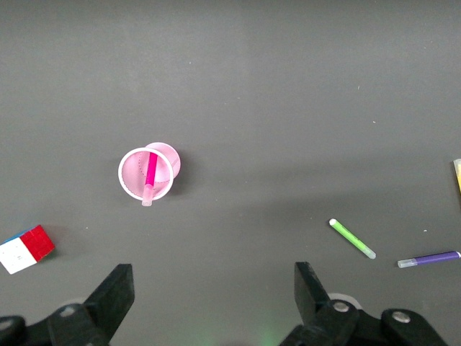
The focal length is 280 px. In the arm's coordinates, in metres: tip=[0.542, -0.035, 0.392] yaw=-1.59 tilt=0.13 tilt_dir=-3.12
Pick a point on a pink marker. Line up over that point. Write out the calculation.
Pink marker: at (148, 194)
Where the gripper would land: (226, 164)
Error right in the picture ≈ -0.127 m
Error up in the picture ≈ -0.029 m
Picture right, in the arm's axes = (cos(yaw), sin(yaw)) = (cos(-1.59), sin(-1.59)) = (-0.019, -1.000)
Picture up, in the arm's axes = (-sin(yaw), cos(yaw)) = (1.000, -0.019)
Move = error right * picture right + error up * picture up = -0.127 * (-0.019, -1.000) + (-0.029) * (1.000, -0.019) = (-0.027, 0.128) m
Target = tip + move = (0.542, -0.035) + (-0.027, 0.128) = (0.515, 0.093) m
Length of the move = sqrt((-0.027)^2 + 0.128^2) = 0.131 m
Lined up to begin with (within 0.02 m)? 0.131 >= 0.02, so no
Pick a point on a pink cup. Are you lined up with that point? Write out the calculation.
Pink cup: at (133, 165)
Where the gripper would land: (226, 164)
Error right in the picture ≈ -0.167 m
Error up in the picture ≈ 0.010 m
Picture right, in the arm's axes = (cos(yaw), sin(yaw)) = (cos(-1.59), sin(-1.59)) = (-0.019, -1.000)
Picture up, in the arm's axes = (-sin(yaw), cos(yaw)) = (1.000, -0.019)
Move = error right * picture right + error up * picture up = -0.167 * (-0.019, -1.000) + 0.010 * (1.000, -0.019) = (0.013, 0.167) m
Target = tip + move = (0.542, -0.035) + (0.013, 0.167) = (0.555, 0.132) m
Length of the move = sqrt(0.013^2 + 0.167^2) = 0.168 m
Lined up (within 0.02 m)? 0.168 >= 0.02, so no
